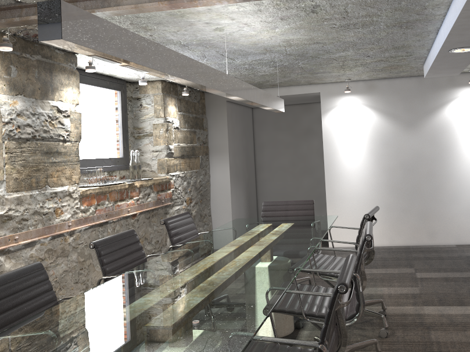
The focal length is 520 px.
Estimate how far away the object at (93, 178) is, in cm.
446.3
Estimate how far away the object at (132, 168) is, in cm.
507.3
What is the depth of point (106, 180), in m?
4.640
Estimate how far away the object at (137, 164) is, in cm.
516.5
